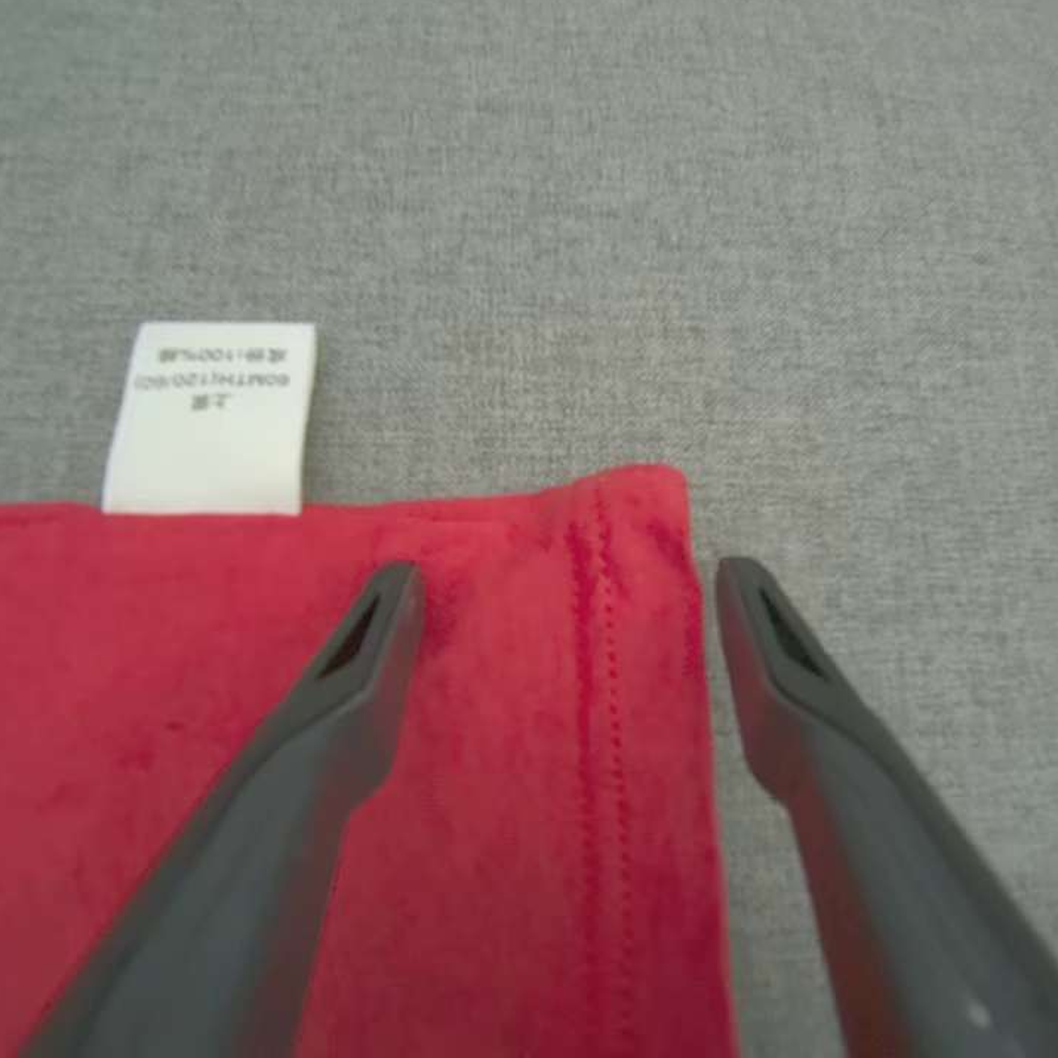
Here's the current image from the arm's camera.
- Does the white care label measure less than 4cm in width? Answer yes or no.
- Yes.
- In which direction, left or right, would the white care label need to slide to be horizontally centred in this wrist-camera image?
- Right.
